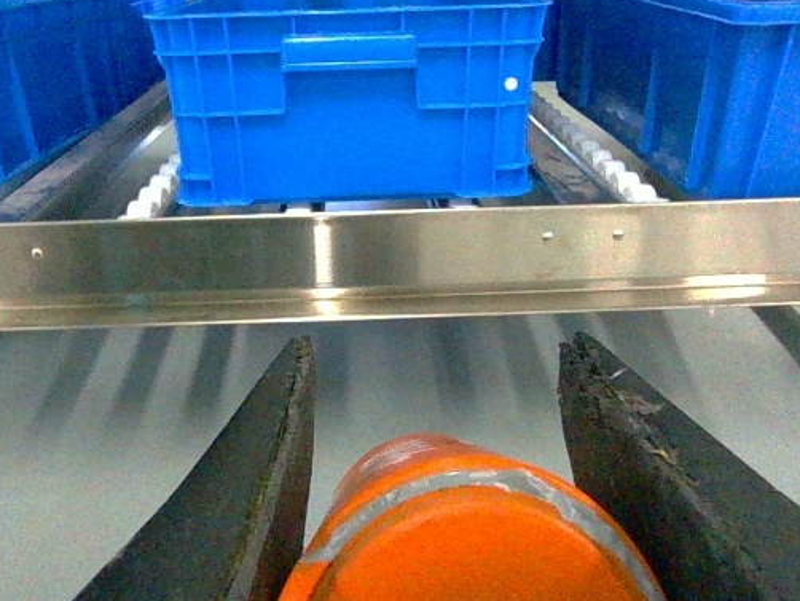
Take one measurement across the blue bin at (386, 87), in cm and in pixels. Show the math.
Physical span ~ 28.9 cm
Edge pixels: (173, 94), (530, 83)
Apparent span = sqrt((530 - 173)**2 + (94 - 83)**2) = 357 px
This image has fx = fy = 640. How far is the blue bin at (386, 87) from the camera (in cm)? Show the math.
Distance = focal length * physical span / apparent span = 640 * 28.9 / 357 = 51.8 cm
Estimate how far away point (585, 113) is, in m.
0.808
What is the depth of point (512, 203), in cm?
56.8
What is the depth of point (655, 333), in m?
0.910
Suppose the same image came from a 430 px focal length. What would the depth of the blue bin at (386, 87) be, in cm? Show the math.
Distance = focal length * physical span / apparent span = 430 * 28.9 / 357 = 34.8 cm
